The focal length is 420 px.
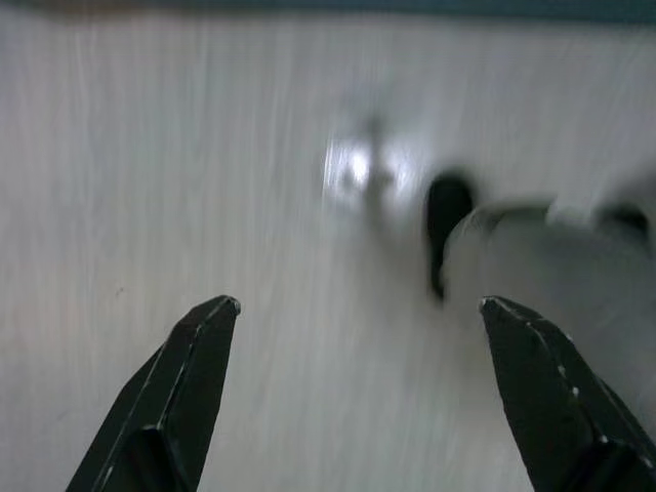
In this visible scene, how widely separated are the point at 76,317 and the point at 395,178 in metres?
0.588

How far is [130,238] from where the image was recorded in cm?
66.9

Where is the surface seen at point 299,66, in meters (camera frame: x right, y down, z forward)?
(-0.043, -0.251, 0.579)

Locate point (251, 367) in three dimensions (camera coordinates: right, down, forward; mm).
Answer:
(-129, 200, 680)

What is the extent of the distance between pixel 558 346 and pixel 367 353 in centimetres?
58.6

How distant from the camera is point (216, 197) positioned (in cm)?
63.6

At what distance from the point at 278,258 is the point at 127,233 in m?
0.252

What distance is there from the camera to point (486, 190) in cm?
57.5

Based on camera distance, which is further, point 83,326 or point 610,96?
point 83,326

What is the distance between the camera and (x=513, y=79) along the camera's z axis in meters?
0.547

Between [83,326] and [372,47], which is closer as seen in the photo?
[372,47]

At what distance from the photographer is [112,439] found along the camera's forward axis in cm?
6.5

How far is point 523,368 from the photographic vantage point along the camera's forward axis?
0.289 feet

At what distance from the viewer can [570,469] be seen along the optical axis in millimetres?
71

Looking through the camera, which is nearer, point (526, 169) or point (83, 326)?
point (526, 169)

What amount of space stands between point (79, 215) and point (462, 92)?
0.623 meters

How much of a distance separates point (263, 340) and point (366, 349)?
165 millimetres

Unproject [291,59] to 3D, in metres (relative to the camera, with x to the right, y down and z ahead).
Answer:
(-0.054, -0.260, 0.579)

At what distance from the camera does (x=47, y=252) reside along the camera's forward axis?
70.9cm

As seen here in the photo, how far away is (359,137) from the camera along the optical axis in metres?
0.588

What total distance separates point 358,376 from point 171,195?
40.8 cm
